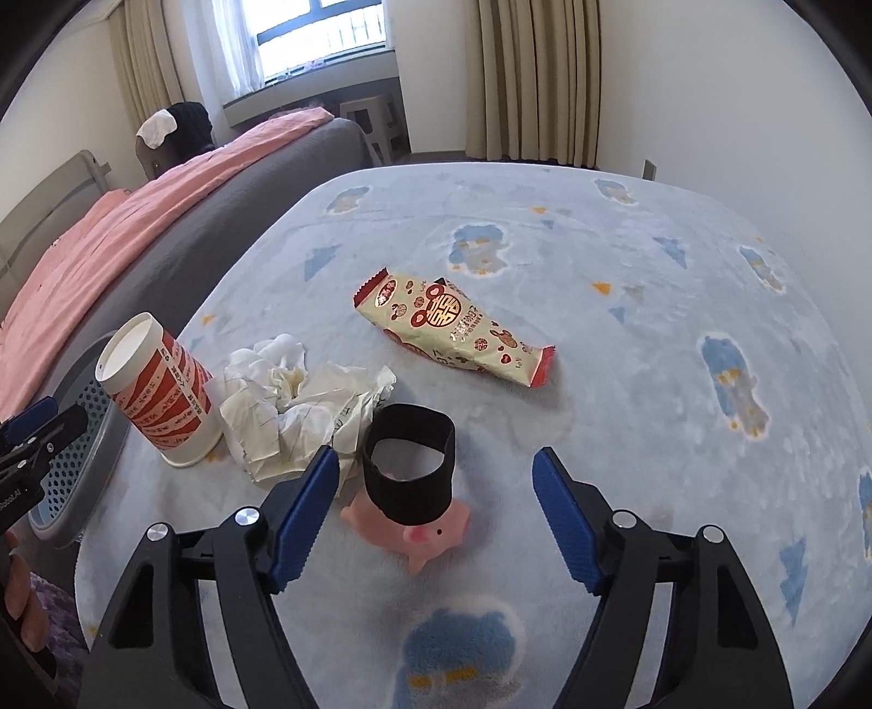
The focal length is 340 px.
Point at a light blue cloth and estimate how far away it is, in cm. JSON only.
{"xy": [701, 392], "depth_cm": 16.0}
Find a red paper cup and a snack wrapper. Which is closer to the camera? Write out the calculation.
Red paper cup: at (156, 382), depth ≈ 13.3 cm
Snack wrapper: at (434, 321), depth ≈ 18.5 cm
Compare the depths: 13.3 < 18.5
Answer: red paper cup
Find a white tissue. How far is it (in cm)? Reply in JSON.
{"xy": [255, 417], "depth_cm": 11.6}
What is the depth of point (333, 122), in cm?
81.8
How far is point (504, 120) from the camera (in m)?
1.361
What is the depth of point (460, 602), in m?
0.115
